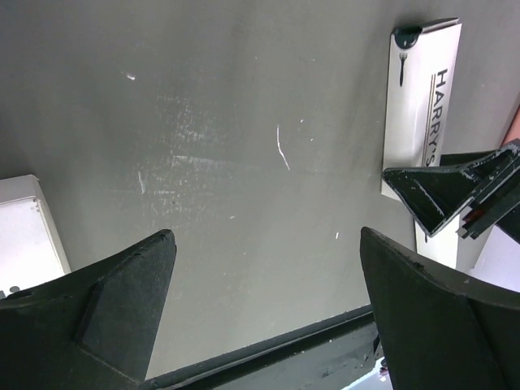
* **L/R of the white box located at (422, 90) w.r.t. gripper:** Right.
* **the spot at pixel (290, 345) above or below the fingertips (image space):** Below.
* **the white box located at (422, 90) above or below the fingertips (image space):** Above.
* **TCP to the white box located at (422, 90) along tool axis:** 6.7 in.
